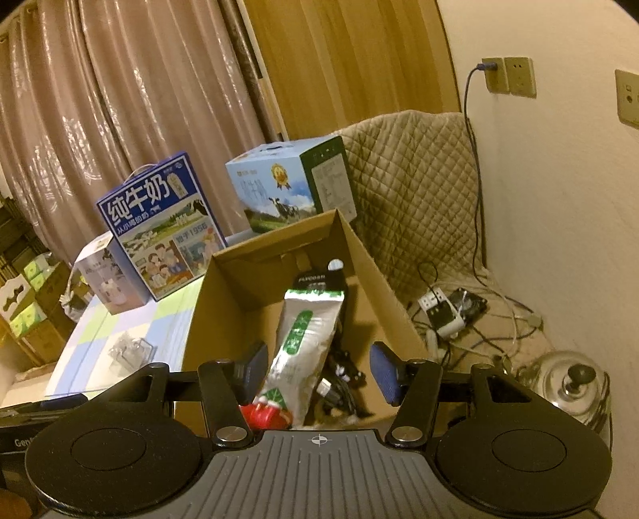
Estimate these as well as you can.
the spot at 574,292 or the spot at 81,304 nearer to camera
The spot at 574,292.
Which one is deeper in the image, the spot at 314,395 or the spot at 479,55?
The spot at 479,55.
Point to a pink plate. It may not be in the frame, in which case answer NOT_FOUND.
NOT_FOUND
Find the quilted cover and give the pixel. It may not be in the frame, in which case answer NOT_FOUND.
415,192
